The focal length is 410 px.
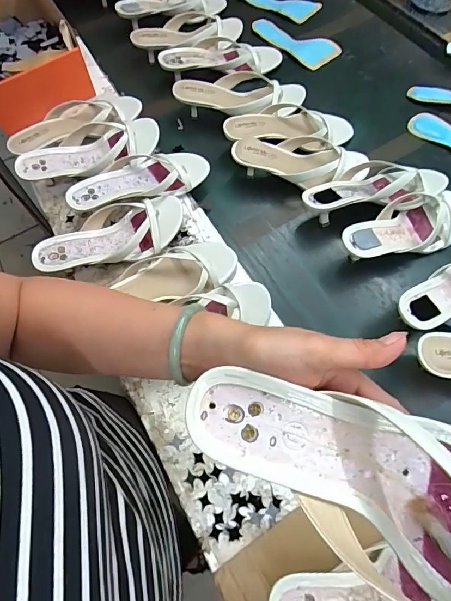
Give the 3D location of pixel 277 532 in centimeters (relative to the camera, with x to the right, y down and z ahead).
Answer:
(5.7, 26.1, 51.7)

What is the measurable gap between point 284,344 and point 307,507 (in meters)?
0.090

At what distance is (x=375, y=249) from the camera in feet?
2.000

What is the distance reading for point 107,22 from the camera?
839mm

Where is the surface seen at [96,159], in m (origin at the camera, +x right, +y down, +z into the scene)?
(-0.224, -0.245, 0.667)

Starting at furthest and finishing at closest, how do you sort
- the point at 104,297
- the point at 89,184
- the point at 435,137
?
1. the point at 435,137
2. the point at 89,184
3. the point at 104,297

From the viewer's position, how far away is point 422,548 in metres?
0.271

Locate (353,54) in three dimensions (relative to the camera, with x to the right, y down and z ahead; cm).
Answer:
(29.4, -56.5, 88.4)

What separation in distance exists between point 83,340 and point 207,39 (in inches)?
30.63

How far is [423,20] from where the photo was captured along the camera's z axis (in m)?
0.903

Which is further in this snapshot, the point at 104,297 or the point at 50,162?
the point at 50,162

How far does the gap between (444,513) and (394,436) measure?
4.7cm

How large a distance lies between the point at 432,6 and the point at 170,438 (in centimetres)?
106.3

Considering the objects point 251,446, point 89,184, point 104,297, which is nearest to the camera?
point 251,446

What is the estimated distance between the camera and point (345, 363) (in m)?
0.267

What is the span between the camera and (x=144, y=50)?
0.807m

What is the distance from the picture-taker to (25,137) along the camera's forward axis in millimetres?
631

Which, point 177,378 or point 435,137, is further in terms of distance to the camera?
point 435,137

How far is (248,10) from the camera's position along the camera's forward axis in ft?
3.105

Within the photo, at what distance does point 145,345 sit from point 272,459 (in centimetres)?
11.3

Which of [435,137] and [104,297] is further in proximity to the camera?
[435,137]

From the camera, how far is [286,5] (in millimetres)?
966

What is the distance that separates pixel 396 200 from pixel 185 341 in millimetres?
505
